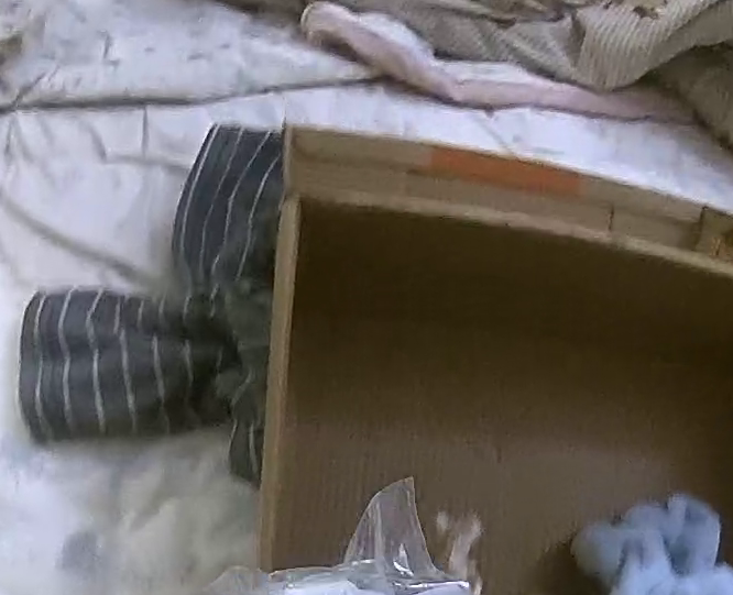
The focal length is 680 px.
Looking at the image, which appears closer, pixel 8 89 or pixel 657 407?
pixel 657 407

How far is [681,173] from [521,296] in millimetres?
456

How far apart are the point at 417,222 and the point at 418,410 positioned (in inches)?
4.35

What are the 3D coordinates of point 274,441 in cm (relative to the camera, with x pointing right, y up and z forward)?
(-2.9, -4.5, 20.6)

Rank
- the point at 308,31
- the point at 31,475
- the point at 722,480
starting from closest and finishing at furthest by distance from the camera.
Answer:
1. the point at 31,475
2. the point at 722,480
3. the point at 308,31

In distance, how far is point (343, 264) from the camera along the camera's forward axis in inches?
11.17

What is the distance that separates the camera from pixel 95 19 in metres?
0.678

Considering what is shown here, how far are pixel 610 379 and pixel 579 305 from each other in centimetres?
6.4

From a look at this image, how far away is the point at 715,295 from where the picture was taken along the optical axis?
279 mm

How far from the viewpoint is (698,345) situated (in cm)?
33.6

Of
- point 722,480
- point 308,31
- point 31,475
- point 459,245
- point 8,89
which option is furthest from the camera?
point 308,31

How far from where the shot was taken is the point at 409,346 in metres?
0.335

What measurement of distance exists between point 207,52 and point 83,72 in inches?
4.85

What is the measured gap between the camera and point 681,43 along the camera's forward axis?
0.646m

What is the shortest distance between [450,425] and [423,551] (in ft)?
0.642

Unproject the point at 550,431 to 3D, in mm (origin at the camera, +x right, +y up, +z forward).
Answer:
(94, -65, 330)

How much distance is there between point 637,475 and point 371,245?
0.189m

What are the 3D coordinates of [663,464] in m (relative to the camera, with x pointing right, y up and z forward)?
(0.162, -0.082, 0.334)

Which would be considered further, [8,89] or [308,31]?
[308,31]

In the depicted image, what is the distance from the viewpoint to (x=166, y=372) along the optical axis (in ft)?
1.106

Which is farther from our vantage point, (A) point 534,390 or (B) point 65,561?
(A) point 534,390

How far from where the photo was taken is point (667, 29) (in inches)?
24.53

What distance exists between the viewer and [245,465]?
32.3 centimetres
